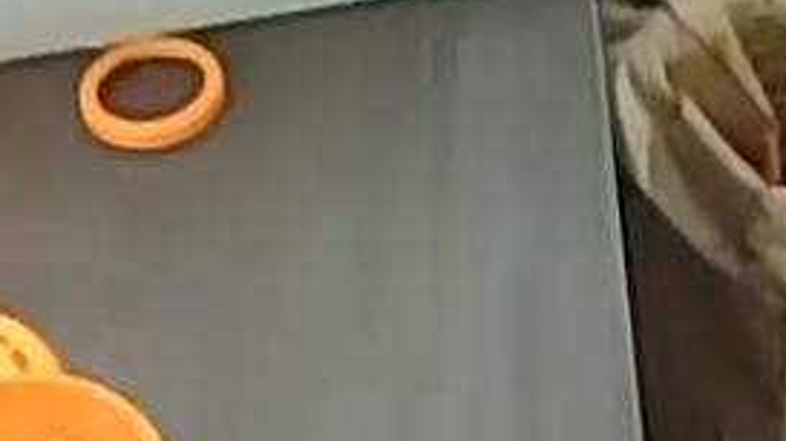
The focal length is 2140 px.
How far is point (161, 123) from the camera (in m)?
0.534
